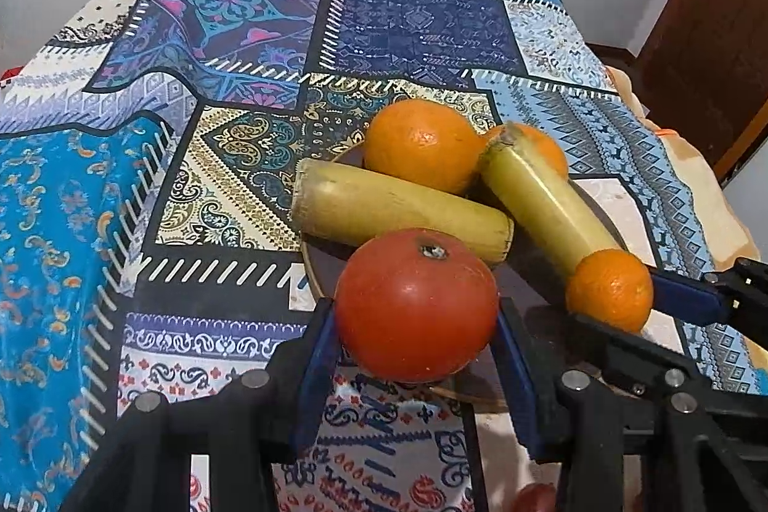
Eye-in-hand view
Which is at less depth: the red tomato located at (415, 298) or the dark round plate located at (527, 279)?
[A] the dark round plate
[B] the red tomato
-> [B] the red tomato
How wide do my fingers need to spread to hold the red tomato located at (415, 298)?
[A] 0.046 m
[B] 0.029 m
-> [A] 0.046 m
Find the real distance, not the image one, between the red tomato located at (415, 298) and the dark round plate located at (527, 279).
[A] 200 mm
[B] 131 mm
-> [B] 131 mm
